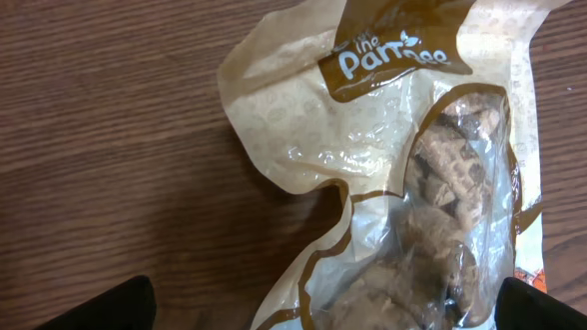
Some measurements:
You point straight at the tan snack pouch at [439, 201] after moving 5.2 cm right and 0.4 cm up.
The tan snack pouch at [439, 201] lies at roughly 13.8 cm from the camera.
